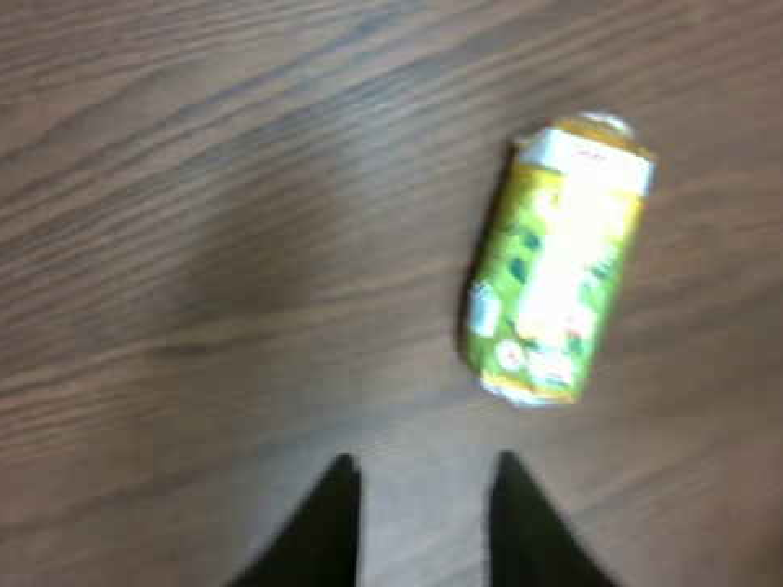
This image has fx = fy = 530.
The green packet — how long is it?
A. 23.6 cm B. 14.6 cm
B. 14.6 cm
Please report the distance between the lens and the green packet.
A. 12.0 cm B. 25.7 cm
B. 25.7 cm
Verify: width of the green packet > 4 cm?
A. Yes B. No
A. Yes
